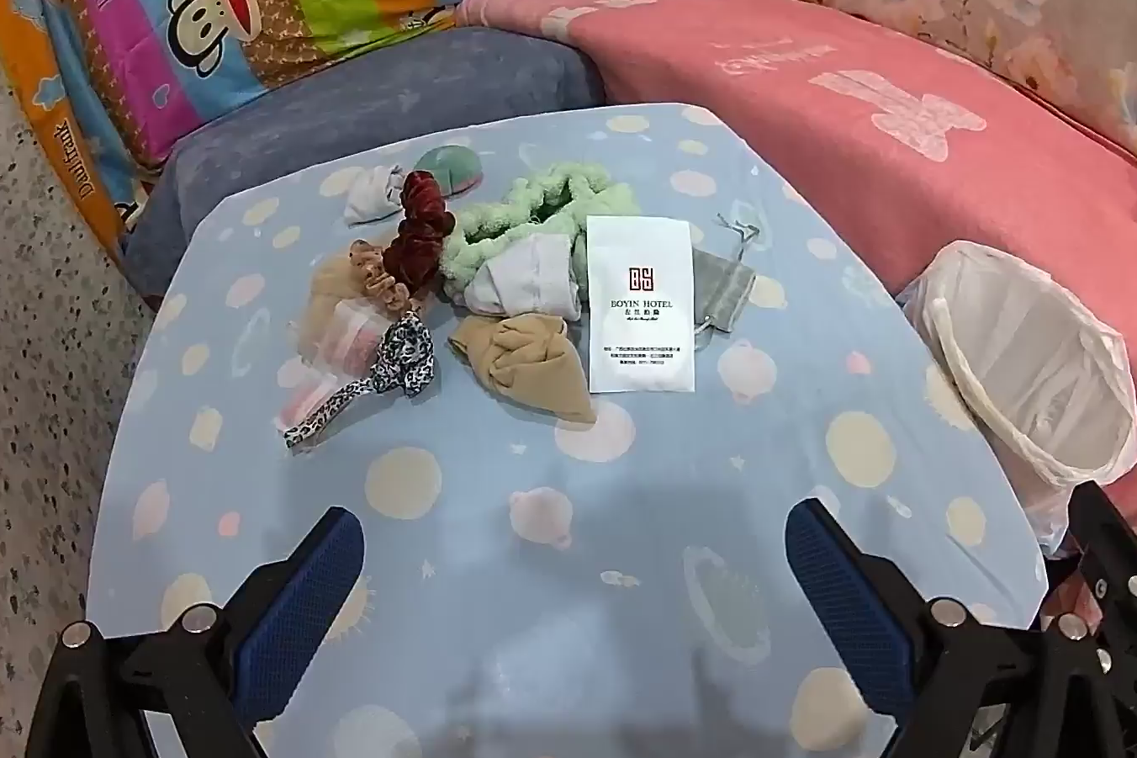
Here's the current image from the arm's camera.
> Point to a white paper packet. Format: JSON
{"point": [641, 305]}
